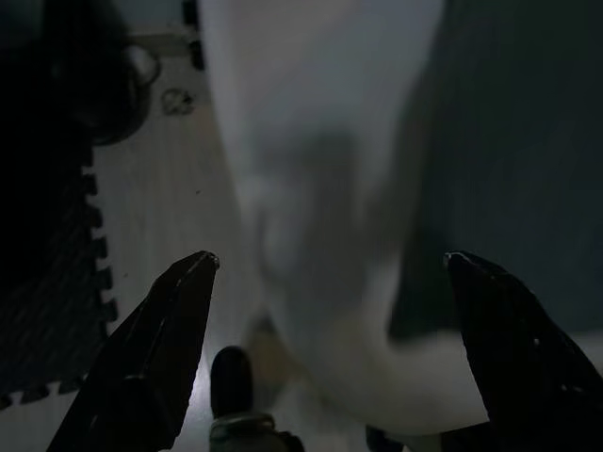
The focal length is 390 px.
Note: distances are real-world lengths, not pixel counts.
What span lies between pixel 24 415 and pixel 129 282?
0.228m

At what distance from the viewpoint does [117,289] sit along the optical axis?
61.3 cm

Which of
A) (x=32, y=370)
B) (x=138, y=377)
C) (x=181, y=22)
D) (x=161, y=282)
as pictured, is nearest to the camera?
(x=138, y=377)

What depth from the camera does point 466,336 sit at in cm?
10.1

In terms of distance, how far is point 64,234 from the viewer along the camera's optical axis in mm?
608

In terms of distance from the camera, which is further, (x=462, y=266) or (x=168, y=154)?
(x=168, y=154)

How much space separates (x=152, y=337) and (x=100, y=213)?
646 mm

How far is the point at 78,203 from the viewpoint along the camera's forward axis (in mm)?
632

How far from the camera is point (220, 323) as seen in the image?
63.1cm

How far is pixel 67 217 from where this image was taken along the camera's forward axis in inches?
24.27

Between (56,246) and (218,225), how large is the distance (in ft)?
0.822

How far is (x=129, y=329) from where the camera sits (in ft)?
0.255

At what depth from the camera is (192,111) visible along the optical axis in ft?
2.321

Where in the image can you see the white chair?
[311,140]

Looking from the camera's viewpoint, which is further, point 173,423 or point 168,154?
point 168,154

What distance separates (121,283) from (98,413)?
614 mm

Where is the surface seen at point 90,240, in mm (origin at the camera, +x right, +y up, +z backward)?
(-347, -26, -624)

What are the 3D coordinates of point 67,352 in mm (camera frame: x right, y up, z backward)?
(-353, -191, -571)
